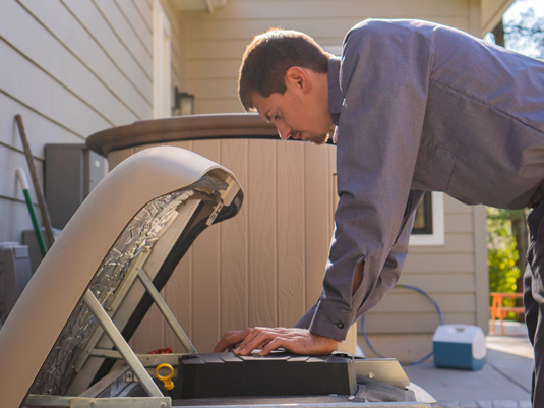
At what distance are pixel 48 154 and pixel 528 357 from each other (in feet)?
18.7

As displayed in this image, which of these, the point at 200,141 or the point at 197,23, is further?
the point at 197,23

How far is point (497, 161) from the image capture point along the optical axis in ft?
5.20

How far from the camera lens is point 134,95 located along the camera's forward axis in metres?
5.07

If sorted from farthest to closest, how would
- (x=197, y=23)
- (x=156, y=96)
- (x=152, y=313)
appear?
1. (x=197, y=23)
2. (x=156, y=96)
3. (x=152, y=313)

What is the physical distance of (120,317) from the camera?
67.7 inches

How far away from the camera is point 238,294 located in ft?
7.33

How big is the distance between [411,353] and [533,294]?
5.32 metres

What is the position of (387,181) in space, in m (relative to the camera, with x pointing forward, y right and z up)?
(1.47, 0.24, 0.05)

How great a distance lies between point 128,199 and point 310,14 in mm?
6244

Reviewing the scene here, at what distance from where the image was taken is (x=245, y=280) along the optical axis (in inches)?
88.0

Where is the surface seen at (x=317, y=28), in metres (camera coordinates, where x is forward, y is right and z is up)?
(6.93, 0.46, 1.74)

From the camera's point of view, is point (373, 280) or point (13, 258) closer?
point (373, 280)

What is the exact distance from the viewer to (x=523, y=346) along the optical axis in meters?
8.21

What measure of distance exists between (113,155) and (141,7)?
3221 mm

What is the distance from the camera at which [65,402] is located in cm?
111

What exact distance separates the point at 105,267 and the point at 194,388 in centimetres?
30

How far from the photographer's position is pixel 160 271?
1.71m

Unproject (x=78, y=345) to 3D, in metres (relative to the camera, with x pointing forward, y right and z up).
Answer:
(1.52, -0.43, -0.31)

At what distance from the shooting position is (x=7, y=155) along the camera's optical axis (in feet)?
8.70

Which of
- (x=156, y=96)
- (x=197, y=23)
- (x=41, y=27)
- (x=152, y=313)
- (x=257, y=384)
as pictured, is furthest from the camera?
(x=197, y=23)

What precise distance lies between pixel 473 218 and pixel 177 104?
3.09 m
